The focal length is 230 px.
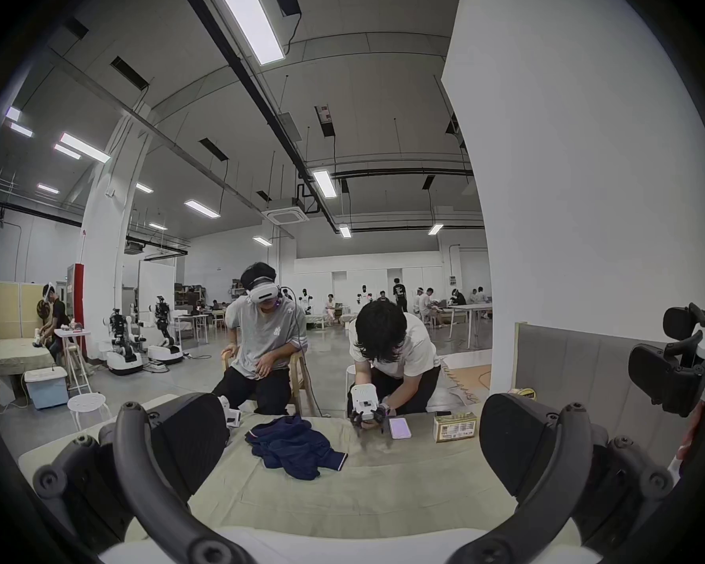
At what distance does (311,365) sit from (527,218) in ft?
11.67

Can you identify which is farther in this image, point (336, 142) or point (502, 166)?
point (336, 142)

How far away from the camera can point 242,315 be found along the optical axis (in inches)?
52.16

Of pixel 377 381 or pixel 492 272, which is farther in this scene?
pixel 492 272

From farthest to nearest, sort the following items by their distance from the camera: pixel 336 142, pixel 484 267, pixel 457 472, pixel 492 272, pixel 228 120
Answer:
pixel 484 267 > pixel 336 142 > pixel 228 120 > pixel 492 272 > pixel 457 472

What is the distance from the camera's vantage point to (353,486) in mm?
459

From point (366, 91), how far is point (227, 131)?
11.394 ft

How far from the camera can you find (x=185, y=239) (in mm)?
9150

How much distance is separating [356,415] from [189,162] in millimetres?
5652

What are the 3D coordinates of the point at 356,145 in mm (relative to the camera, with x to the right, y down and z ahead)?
(102, -3870, 5653)

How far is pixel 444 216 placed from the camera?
356.01 inches

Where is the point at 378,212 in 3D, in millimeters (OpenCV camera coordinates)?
(1143, -3065, 9646)

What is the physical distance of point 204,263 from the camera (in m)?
8.86

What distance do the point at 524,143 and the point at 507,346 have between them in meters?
1.16

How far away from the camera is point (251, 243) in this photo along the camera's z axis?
903.1cm

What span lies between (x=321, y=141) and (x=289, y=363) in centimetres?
601.8

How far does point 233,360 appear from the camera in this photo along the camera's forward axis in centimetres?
134.7

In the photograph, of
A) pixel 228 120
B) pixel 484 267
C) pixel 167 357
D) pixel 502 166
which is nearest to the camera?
pixel 502 166

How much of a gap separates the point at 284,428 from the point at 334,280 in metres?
8.22

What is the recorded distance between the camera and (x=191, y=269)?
8821 mm

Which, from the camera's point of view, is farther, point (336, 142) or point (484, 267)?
point (484, 267)

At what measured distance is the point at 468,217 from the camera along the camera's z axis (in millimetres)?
8823

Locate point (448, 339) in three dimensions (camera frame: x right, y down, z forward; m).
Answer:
(2.164, 1.293, 4.693)
